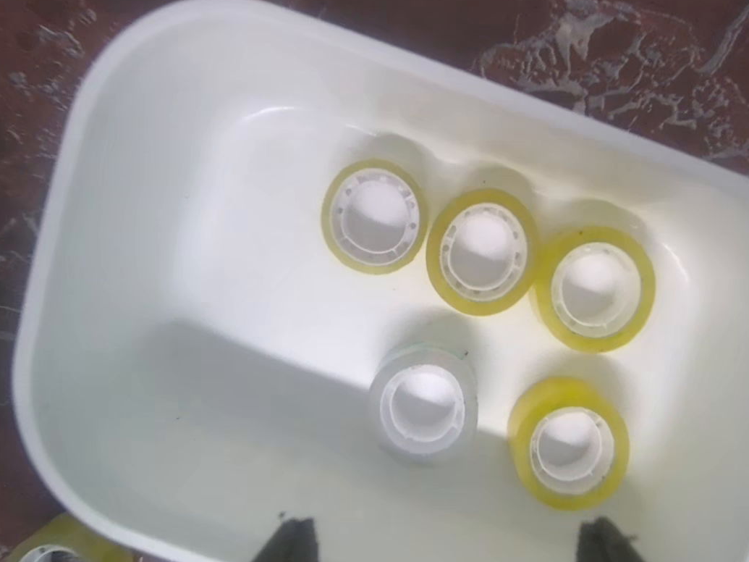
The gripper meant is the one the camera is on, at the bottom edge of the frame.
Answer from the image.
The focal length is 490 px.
the white storage tub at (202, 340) left or right of hand: Left.
distance camera to the white storage tub: 0.213 meters.
